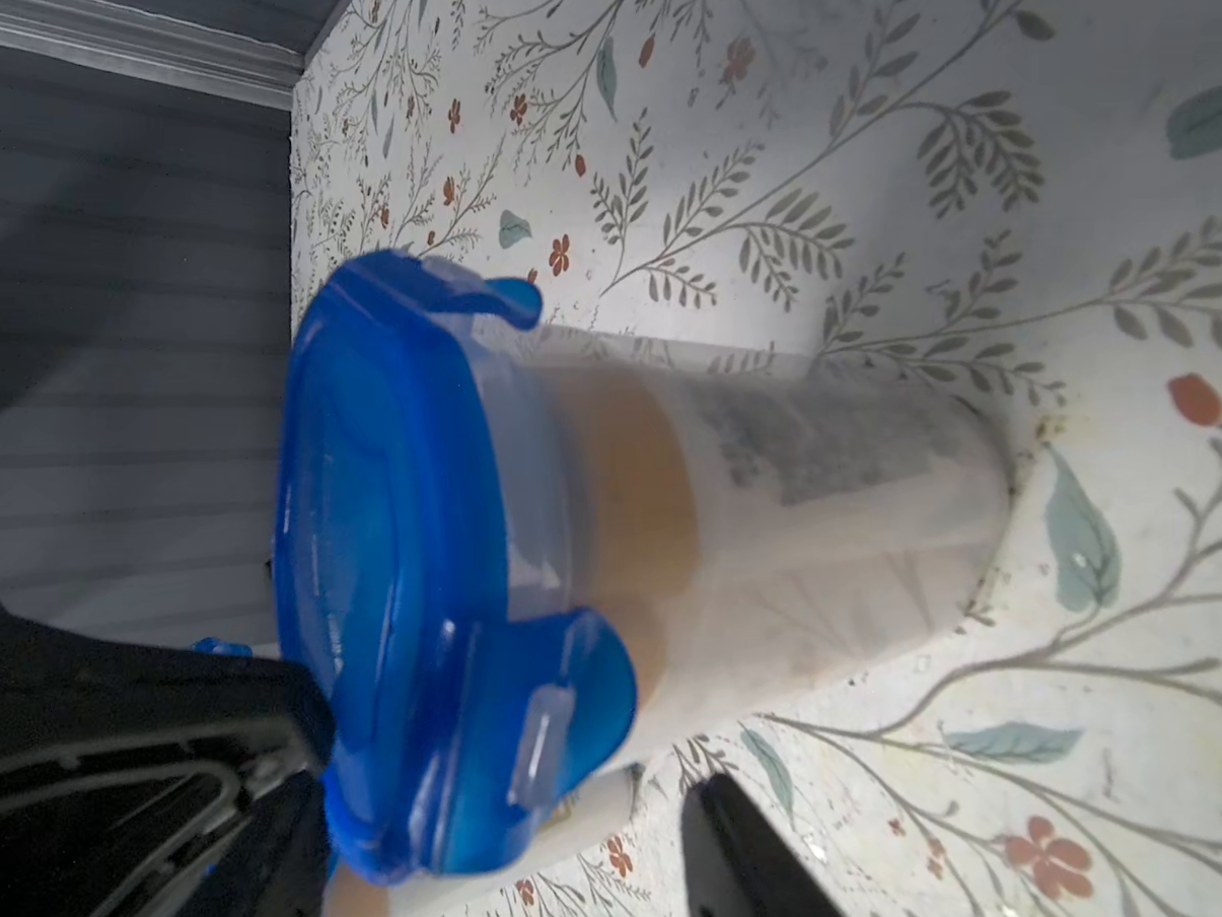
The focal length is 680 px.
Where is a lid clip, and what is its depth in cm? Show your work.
Pixel: (561, 701)
Edge pixels: (516, 857), (564, 612)
Size in the image = sqrt((564 - 516)^2 + (857 - 612)^2) = 250 px
Actual size ≈ 3.1 cm
Depth = focal length * actual size / size in the image = 680 * 3.1 / 250 = 8.4 cm
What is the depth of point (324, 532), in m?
0.11
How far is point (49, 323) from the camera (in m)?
0.68
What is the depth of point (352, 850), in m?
0.10
